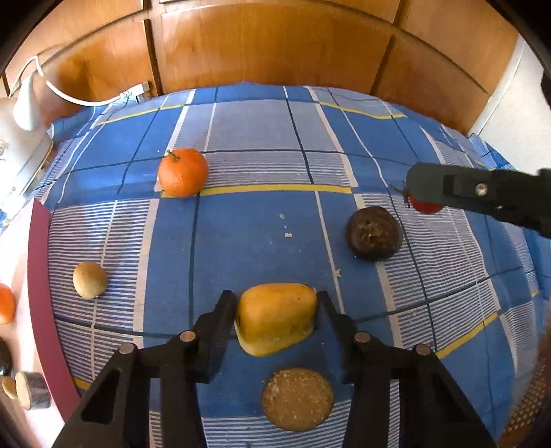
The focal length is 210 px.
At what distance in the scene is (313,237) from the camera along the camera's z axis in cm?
15.2

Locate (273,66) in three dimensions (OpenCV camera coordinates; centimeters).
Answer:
(-0.1, -28.1, 25.6)

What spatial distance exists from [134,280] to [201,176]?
0.088 meters

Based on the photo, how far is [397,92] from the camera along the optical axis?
296 millimetres

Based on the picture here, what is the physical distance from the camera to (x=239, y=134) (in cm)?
19.6

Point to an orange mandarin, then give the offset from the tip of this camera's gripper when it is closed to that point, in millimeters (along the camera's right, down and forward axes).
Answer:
[183, 172], offset (-63, -82, 2)

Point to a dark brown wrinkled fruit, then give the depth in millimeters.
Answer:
(374,233), 134 millimeters

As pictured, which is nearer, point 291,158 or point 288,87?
point 291,158

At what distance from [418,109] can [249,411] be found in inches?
22.41

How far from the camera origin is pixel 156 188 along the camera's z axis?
15.7cm

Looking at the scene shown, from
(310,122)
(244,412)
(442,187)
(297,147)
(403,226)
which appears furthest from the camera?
(310,122)

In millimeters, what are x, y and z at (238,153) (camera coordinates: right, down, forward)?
(-33, -80, 183)

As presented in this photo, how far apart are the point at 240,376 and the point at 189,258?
0.082 metres

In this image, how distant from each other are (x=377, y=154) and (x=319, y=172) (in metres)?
0.090

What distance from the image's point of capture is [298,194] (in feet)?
0.551

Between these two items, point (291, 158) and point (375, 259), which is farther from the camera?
point (291, 158)

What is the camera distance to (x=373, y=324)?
125 mm

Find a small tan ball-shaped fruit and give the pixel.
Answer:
(90,279)

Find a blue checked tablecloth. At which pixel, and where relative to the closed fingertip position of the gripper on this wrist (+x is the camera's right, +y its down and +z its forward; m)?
[258,224], offset (-0.011, -0.046, 0.021)

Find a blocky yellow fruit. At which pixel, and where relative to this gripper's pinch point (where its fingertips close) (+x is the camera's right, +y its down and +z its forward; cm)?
[276, 321], offset (0.1, 0.5, -3.1)

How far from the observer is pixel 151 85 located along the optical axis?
0.239 metres

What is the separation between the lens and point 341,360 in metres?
0.065
